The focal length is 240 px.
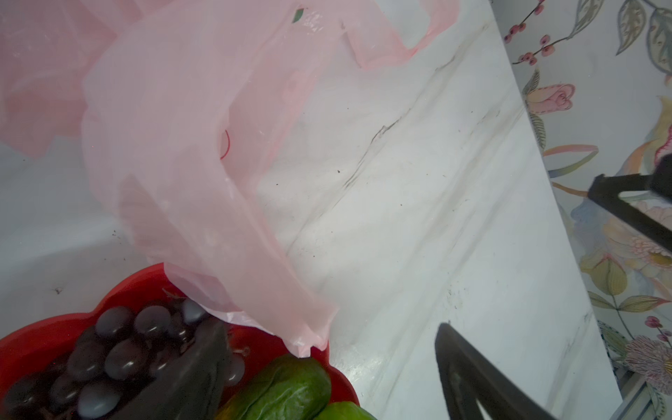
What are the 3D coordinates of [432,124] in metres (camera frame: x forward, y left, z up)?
(0.319, -0.134, 0.102)

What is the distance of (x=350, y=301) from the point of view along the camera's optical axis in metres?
0.248

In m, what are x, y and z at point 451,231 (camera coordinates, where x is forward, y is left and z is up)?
(0.307, -0.154, -0.033)

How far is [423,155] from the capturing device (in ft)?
1.008

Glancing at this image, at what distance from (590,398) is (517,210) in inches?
11.37

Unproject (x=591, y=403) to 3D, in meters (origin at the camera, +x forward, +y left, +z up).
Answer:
(0.355, -0.391, -0.282)

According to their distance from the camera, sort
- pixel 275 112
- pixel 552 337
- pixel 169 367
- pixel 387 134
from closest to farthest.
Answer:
pixel 169 367 → pixel 275 112 → pixel 387 134 → pixel 552 337

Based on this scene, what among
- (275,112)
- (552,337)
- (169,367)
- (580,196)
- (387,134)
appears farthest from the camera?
(580,196)

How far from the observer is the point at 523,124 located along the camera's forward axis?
0.388 meters

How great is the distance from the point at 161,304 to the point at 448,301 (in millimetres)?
294

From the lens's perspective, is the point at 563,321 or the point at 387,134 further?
the point at 563,321

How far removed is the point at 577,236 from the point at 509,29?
393 millimetres

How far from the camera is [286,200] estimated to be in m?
0.239

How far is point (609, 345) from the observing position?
429 millimetres

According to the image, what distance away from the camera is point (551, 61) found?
0.414 meters

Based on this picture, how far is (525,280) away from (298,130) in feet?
1.232

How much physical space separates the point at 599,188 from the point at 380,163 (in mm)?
181

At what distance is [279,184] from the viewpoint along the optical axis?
0.239 metres

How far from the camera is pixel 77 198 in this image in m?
0.184

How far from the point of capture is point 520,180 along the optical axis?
14.43 inches

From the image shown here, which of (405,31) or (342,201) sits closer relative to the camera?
(342,201)

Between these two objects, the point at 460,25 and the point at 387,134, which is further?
the point at 460,25

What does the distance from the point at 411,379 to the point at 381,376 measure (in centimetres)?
3.9
